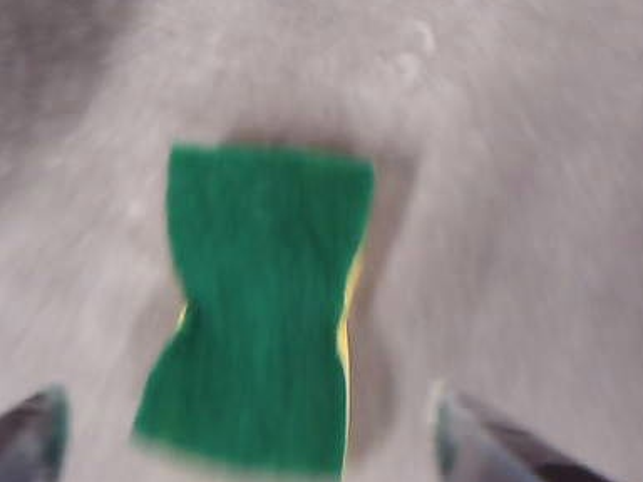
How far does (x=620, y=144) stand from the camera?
257 millimetres

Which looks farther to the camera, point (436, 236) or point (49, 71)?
point (49, 71)

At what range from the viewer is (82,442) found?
263 millimetres

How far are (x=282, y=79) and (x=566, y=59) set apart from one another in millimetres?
96

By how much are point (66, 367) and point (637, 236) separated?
19.9 cm

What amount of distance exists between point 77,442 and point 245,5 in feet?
0.561

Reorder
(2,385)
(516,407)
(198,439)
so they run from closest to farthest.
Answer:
(198,439) → (516,407) → (2,385)

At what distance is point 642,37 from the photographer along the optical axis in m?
0.261

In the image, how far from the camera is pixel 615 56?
10.28 inches

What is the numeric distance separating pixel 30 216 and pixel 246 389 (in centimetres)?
11.4

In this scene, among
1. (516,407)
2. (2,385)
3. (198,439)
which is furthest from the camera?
(2,385)

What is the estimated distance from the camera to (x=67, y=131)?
0.920ft

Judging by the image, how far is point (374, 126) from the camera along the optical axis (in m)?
0.267

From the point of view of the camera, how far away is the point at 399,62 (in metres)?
0.270

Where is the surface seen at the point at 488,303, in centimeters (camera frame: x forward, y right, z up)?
(25.5, 5.5, -2.1)

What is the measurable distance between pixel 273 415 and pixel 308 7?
14.7cm

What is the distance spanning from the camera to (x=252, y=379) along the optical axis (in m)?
0.229

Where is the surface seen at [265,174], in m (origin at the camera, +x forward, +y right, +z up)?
(0.231, -0.017, 0.020)

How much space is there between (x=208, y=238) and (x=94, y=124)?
0.263 feet

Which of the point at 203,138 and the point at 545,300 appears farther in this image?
the point at 203,138

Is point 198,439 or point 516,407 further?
point 516,407

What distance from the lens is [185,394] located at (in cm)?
22.7

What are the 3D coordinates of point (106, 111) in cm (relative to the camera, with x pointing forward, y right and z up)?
(28.0, -8.1, 4.9)
